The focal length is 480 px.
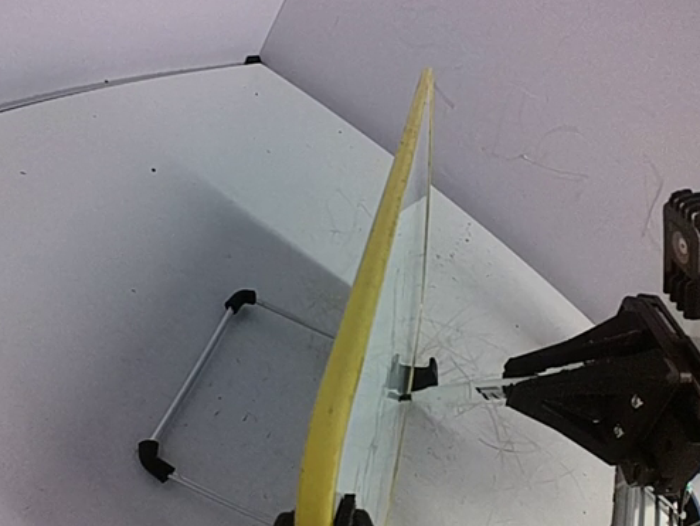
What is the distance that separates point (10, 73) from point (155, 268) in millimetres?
290

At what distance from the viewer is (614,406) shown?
208 millimetres

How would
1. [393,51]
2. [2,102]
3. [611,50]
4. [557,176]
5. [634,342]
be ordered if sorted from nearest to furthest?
1. [634,342]
2. [2,102]
3. [611,50]
4. [557,176]
5. [393,51]

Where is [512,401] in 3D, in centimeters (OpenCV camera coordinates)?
(7.8, 6.6, 21.6)

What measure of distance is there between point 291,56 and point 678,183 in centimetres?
61.7

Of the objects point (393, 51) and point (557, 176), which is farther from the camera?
point (393, 51)

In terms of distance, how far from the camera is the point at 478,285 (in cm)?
54.5

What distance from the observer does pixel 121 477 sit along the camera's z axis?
8.84 inches

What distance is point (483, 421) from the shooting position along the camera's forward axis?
390mm

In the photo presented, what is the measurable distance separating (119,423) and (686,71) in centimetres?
70.7

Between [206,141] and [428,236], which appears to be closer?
[206,141]

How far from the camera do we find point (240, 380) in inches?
12.17

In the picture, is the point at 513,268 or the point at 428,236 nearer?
the point at 428,236

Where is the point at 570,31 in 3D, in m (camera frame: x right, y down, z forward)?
(0.293, -0.306, 0.547)

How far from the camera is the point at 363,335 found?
0.09 m

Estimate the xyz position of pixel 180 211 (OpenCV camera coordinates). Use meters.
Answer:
(-0.146, -0.045, 0.398)

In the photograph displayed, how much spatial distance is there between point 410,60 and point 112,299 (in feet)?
1.79

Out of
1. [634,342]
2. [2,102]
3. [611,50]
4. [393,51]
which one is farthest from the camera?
[393,51]

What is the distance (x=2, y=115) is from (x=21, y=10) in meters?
0.11

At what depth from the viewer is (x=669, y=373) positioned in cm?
18.5

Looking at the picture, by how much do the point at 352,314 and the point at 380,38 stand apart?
2.202 feet

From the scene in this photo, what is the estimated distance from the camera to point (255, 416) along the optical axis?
11.66 inches

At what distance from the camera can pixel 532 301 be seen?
0.58 metres
